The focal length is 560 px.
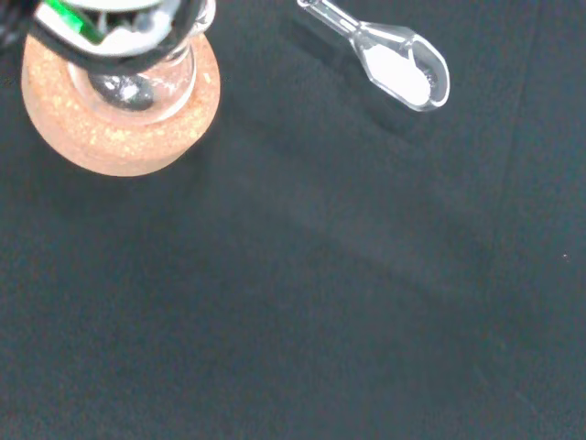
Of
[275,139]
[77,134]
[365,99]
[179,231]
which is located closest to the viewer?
[77,134]

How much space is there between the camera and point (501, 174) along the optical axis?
37.4 centimetres

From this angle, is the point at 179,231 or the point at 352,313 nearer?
the point at 179,231

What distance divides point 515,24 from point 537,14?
0.030 metres

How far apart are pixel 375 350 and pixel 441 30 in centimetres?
21.3

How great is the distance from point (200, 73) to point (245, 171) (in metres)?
0.058

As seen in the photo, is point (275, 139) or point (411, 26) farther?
point (411, 26)

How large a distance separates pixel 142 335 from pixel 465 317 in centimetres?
19.3

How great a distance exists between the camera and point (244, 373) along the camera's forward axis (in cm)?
26.5

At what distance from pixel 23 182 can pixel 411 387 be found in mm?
220

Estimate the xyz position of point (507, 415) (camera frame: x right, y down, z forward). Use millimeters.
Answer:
(128, 118, 341)

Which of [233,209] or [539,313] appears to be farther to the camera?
[539,313]

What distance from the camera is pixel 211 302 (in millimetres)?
263

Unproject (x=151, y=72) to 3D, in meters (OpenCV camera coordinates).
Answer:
(-0.057, -0.058, 0.222)

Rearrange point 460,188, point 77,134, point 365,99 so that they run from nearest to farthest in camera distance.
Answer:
point 77,134 → point 365,99 → point 460,188

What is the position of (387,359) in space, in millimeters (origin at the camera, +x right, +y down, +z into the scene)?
(50, 76, 306)

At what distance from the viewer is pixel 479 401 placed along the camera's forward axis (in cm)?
33.2

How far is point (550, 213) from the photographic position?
39.2 centimetres

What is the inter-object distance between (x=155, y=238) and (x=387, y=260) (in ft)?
0.435

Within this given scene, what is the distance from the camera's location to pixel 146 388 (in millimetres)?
243

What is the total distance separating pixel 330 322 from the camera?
0.292m

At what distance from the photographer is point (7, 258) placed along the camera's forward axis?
0.225 m

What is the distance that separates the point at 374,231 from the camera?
0.316m
